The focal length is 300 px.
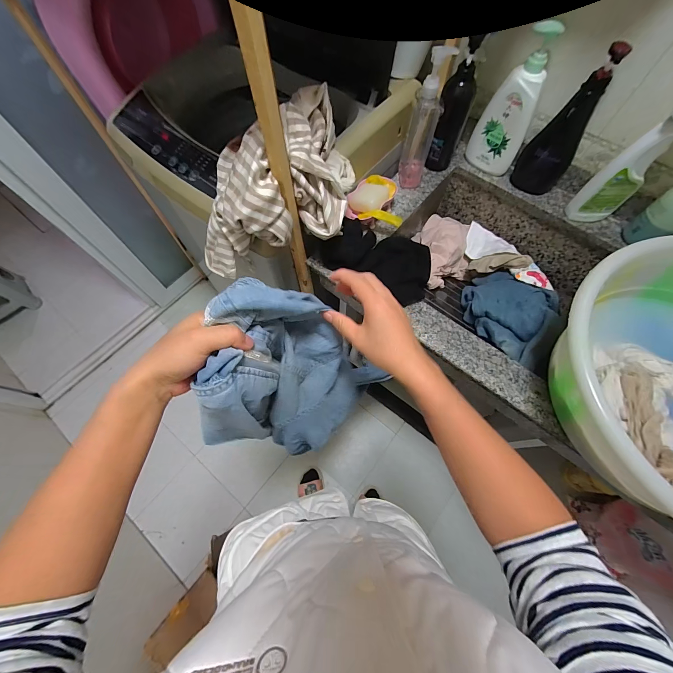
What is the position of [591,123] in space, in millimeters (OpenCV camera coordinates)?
(535, -448, 625)

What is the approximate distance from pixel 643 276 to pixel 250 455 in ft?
4.22

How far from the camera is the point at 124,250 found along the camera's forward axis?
1.24 meters

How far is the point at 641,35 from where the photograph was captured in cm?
50.7

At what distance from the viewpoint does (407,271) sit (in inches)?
22.78

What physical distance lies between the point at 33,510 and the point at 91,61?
0.96m

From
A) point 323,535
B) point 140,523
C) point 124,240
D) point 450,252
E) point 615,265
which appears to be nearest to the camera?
point 323,535

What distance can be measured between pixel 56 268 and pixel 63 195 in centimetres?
93.4

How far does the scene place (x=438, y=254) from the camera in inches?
28.03

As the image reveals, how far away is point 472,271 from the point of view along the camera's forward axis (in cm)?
77.7

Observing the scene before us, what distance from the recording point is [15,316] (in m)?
1.47

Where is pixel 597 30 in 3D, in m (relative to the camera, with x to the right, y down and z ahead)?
(0.465, -0.544, 0.529)

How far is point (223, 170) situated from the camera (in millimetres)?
542

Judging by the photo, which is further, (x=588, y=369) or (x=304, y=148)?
(x=304, y=148)

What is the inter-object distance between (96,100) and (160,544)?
1417 mm

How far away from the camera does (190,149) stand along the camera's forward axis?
620 mm

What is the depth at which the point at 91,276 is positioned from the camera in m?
1.66

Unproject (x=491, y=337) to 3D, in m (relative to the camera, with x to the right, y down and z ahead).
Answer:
(0.318, 0.002, 0.610)

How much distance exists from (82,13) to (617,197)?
120.9cm

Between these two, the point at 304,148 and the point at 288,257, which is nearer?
the point at 304,148

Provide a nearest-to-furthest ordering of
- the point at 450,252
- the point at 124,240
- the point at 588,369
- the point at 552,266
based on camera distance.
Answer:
the point at 588,369, the point at 450,252, the point at 552,266, the point at 124,240

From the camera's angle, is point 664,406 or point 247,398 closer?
point 247,398

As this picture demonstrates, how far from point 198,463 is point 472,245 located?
1.28 m
